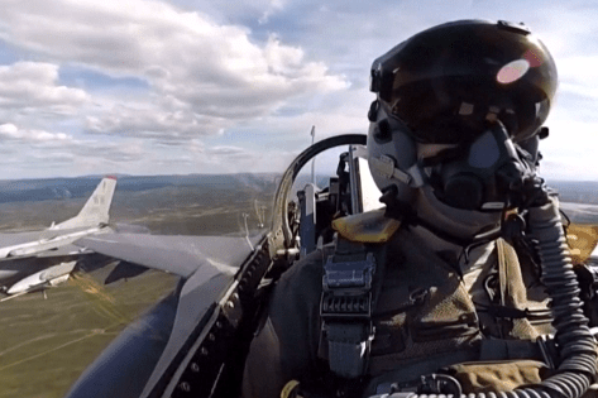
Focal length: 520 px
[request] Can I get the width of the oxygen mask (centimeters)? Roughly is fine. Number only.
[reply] 15
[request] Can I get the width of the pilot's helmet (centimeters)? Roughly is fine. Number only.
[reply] 25
